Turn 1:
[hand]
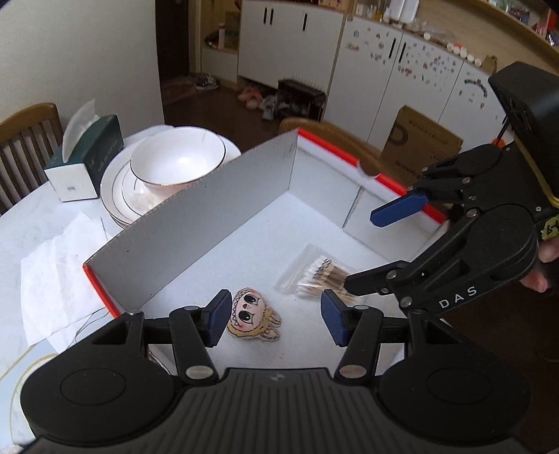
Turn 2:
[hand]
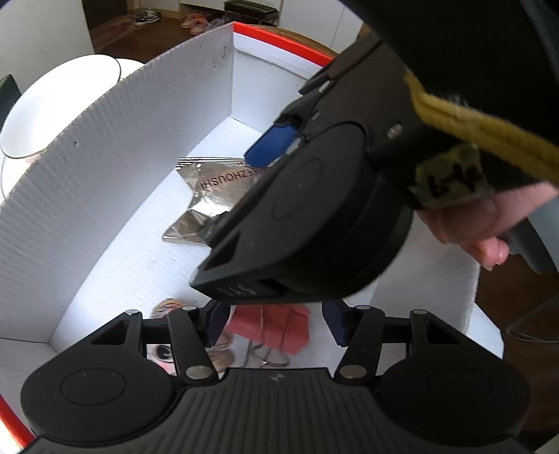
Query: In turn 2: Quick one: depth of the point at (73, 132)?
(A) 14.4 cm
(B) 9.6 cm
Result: (B)
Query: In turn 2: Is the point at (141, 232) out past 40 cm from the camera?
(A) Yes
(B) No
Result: (B)
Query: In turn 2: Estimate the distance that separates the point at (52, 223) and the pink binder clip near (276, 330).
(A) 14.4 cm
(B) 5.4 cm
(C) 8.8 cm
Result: (A)
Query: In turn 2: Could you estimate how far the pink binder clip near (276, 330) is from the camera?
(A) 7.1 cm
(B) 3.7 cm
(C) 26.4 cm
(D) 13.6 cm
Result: (D)
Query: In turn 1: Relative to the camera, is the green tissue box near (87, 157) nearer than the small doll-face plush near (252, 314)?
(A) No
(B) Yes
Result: (A)
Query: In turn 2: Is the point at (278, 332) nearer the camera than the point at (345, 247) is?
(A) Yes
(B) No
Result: (B)
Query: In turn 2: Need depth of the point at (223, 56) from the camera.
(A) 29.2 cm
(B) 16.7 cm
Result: (B)
